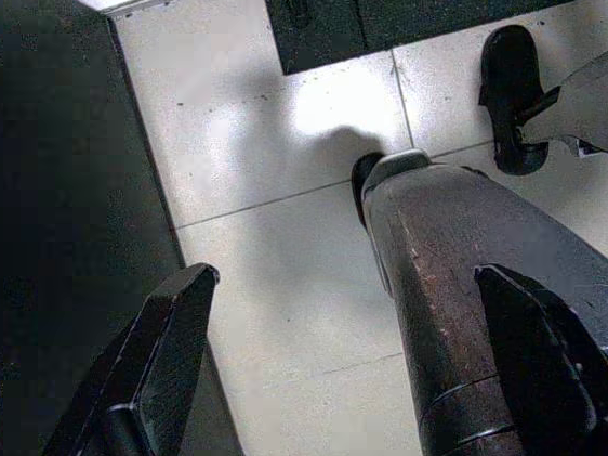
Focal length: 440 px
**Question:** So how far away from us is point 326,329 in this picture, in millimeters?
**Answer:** About 679 millimeters.

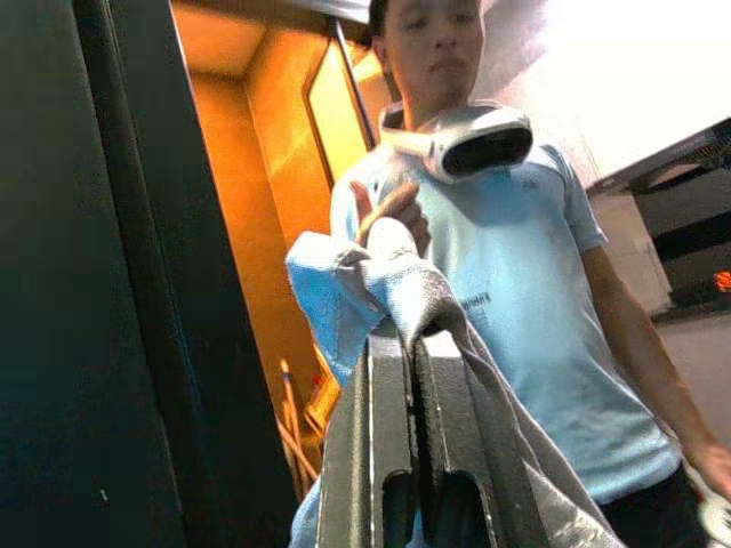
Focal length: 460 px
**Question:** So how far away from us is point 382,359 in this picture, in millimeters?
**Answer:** About 82 millimeters.

